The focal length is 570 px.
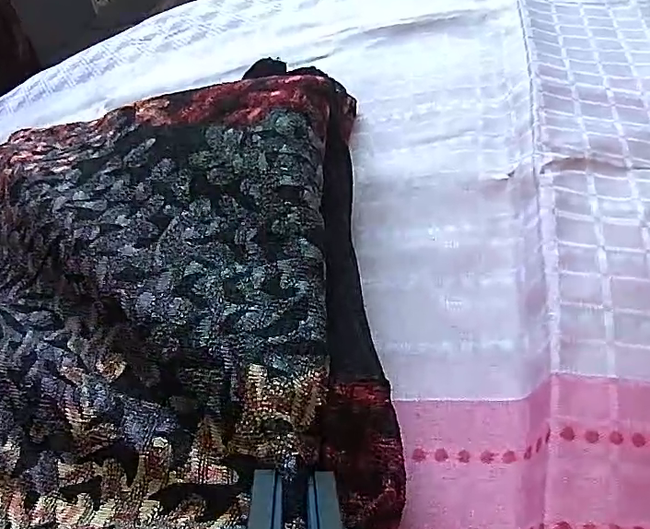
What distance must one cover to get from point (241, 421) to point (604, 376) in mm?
85

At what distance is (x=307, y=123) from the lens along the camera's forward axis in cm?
17.8

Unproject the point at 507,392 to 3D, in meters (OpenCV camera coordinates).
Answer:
(0.044, 0.030, 0.129)

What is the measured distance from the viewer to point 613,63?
19.4 centimetres

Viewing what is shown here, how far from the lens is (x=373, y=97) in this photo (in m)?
0.226

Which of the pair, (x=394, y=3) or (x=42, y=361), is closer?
(x=42, y=361)

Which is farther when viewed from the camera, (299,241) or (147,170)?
(147,170)

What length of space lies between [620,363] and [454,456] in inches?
1.81

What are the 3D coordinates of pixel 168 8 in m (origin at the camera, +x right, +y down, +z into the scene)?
(-0.303, -0.526, 1.040)

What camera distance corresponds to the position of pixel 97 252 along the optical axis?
165 millimetres

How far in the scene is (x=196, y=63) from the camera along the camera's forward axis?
1.025 ft

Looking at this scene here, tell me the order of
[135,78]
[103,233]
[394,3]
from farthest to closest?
[135,78]
[394,3]
[103,233]

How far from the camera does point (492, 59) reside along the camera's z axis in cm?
21.7

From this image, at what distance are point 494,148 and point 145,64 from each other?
25.1 centimetres

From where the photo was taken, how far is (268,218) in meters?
0.157

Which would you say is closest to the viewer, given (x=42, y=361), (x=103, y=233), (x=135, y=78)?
(x=42, y=361)

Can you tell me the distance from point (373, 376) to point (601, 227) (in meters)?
0.079

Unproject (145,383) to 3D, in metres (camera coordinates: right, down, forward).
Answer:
(-0.045, 0.030, 0.137)

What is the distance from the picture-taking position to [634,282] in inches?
5.27

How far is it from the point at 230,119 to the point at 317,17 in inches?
5.69

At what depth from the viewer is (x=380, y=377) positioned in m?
0.131

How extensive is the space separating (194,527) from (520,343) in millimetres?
89

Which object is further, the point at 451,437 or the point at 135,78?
the point at 135,78
